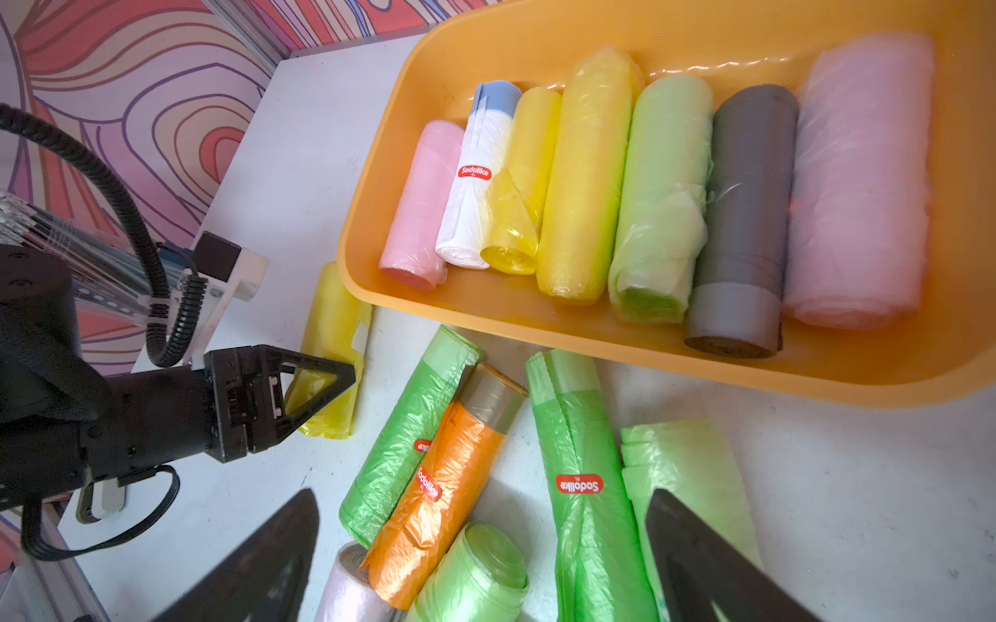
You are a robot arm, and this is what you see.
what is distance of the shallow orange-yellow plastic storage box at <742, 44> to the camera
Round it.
~25 cm
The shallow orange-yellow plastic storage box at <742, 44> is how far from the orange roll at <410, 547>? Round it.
~39 cm
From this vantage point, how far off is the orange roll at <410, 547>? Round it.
~22 cm
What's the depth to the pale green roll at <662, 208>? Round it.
~20 cm
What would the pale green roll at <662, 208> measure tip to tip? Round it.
~15 cm
